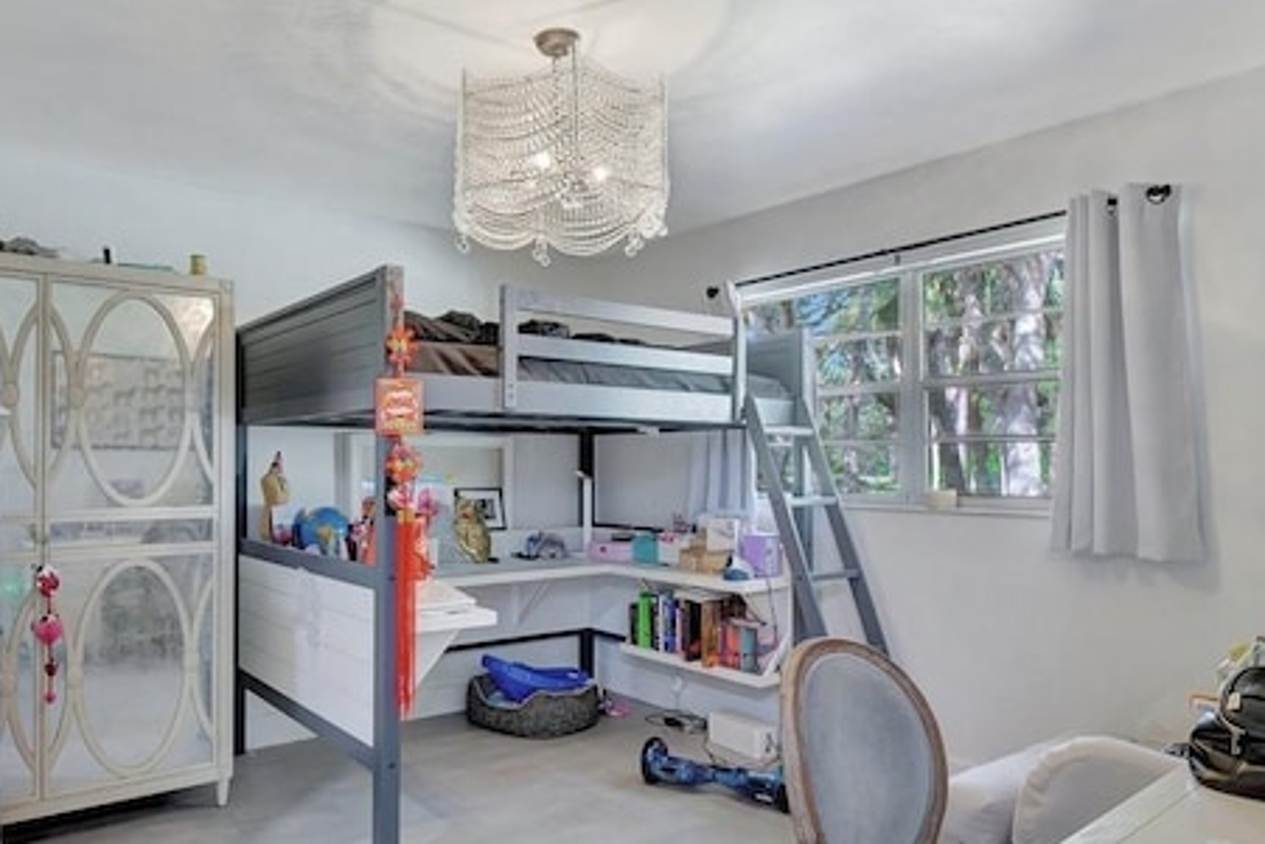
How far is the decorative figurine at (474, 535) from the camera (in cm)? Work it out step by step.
Edge pixels: (463, 498), (479, 564)
True size ≈ 33.1 cm
Size in the image = sqrt((479 - 463)^2 + (564 - 498)^2) = 68 px
Focal length ≈ 880 px
Distance = focal length * true size / size in the image = 880 * 33.1 / 68 = 428.4 cm
